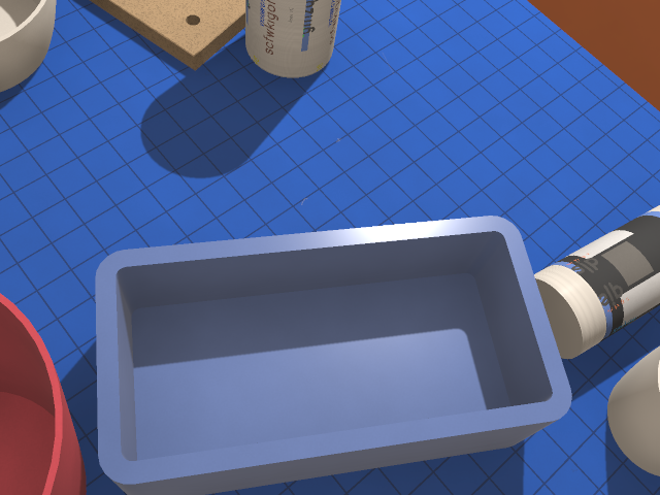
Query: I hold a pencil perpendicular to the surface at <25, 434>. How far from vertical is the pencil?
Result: 0 deg
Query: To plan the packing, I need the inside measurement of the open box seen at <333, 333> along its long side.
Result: 17.1 centimetres
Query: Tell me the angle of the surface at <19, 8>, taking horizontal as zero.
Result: 0 deg
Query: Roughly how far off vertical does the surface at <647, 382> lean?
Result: 1 deg
